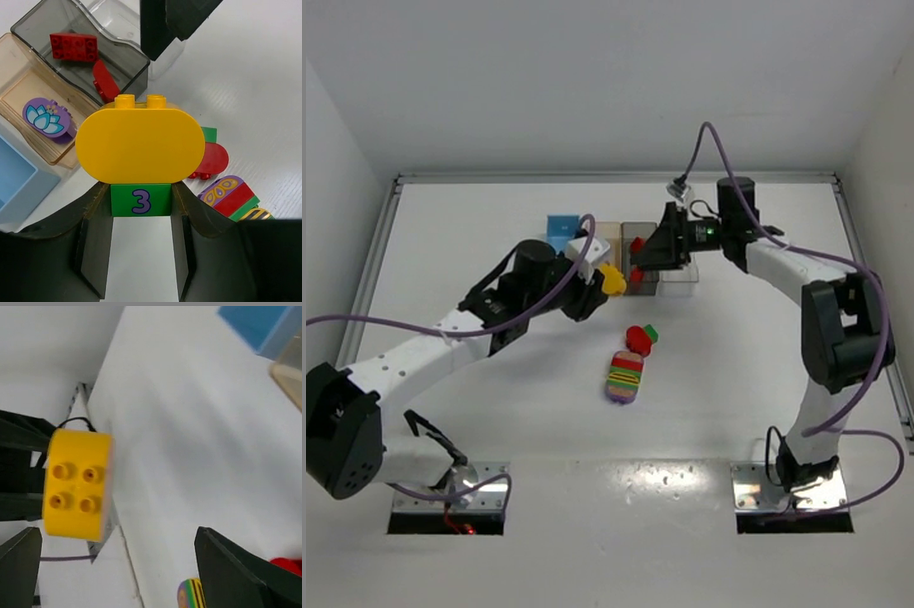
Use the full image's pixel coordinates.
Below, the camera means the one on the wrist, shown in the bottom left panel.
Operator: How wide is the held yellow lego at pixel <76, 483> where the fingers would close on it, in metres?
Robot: 0.035 metres
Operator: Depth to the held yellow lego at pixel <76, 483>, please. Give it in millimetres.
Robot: 175 millimetres
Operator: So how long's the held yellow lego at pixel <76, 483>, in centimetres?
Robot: 5.6 centimetres
